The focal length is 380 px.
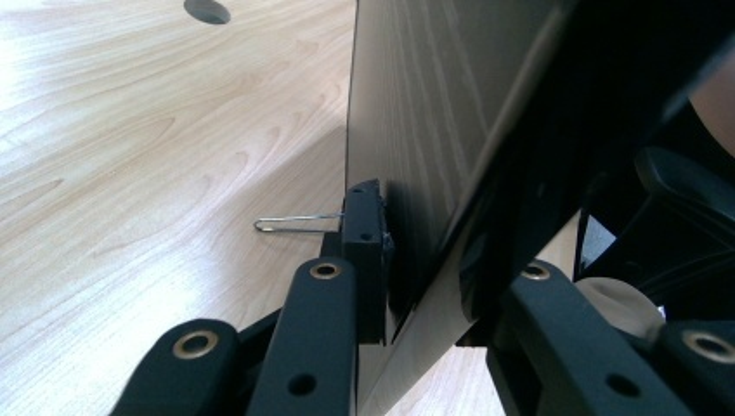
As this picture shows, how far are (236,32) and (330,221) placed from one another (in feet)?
0.840

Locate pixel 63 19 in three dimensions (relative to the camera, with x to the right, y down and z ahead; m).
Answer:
(-0.268, -0.166, 0.329)

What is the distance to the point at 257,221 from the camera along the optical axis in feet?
0.971

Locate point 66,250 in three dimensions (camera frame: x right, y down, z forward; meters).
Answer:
(-0.186, 0.026, 0.230)

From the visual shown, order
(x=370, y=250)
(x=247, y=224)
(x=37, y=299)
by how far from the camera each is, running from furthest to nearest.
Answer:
(x=247, y=224), (x=37, y=299), (x=370, y=250)

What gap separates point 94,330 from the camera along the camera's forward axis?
0.214 meters

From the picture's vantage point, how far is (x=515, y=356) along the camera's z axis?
73mm

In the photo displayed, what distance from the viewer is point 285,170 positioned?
1.108 ft

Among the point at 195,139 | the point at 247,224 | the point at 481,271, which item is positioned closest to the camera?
the point at 481,271

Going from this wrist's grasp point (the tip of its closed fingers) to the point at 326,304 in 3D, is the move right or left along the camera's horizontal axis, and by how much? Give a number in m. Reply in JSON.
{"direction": "left", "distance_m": 0.017}

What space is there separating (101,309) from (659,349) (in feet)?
0.863

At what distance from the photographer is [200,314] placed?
0.241 meters

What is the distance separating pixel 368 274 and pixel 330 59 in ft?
1.409

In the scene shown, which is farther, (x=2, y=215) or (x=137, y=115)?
(x=137, y=115)

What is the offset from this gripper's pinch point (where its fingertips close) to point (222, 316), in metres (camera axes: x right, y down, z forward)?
(-0.105, 0.069, 0.135)

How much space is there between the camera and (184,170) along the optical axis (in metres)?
0.295

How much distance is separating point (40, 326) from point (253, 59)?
307 millimetres

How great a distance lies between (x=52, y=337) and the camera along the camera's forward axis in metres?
0.205

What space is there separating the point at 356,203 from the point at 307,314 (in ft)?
0.143

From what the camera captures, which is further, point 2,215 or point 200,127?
point 200,127

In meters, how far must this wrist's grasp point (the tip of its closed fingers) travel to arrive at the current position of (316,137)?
0.283

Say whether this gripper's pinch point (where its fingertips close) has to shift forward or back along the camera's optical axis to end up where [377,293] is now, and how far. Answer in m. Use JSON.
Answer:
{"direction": "back", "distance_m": 0.025}

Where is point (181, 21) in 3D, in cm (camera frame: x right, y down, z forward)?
(-19.6, -19.6, 39.2)

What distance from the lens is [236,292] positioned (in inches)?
10.23

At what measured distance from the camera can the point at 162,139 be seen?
0.303 meters

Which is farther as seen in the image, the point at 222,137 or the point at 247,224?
the point at 222,137

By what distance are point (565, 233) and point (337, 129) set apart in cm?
31.8
